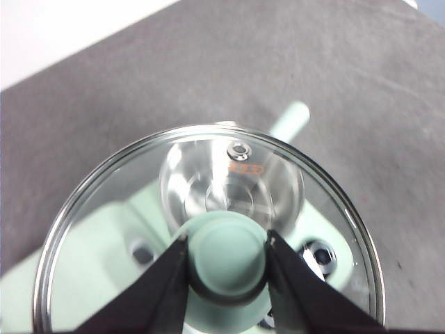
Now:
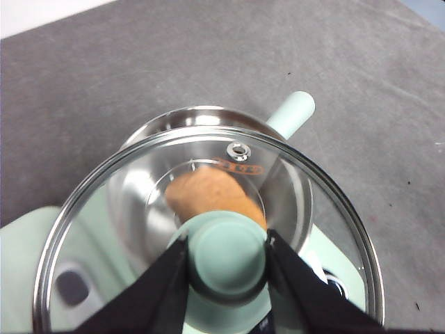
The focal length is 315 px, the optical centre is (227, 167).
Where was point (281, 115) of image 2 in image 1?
[282, 123]
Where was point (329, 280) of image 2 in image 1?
[320, 249]
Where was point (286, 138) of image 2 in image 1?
[286, 141]
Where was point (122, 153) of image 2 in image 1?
moved
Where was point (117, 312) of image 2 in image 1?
on the gripper
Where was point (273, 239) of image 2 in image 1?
on the gripper
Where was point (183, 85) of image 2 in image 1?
[201, 95]
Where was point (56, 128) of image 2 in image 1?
[103, 139]
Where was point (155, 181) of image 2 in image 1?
[192, 187]
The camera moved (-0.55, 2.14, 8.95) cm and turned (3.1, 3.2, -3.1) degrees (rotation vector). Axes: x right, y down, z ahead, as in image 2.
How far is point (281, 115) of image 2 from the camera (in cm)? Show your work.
Same point in image 1: (282, 123)
Lens distortion: small
Without the rotation = (282, 123) rotated by (-3.1, -3.2, 3.1) degrees = (266, 143)
Shift in y = 143 - 115 = 28 px
Pixels from centre = 143 - 167 = -24 px
Depth = (focal length × move down - pixels from centre × move ahead) / shift = (315 × 2.14 - (-24) × 8.95) / 28 = (674.1 - (-214.8)) / 28 = 888.9 / 28 = 31.7 cm
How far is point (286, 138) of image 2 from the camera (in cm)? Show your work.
Same point in image 1: (286, 141)
Lens distortion: small
Without the rotation = (286, 141) rotated by (-3.1, -3.2, 3.1) degrees = (269, 161)
Shift in y = 161 - 138 = 23 px
Pixels from centre = 161 - 167 = -6 px
Depth = (focal length × move down - pixels from centre × move ahead) / shift = (315 × 2.14 - (-6) × 8.95) / 23 = (674.1 - (-53.7)) / 23 = 727.8 / 23 = 31.6 cm
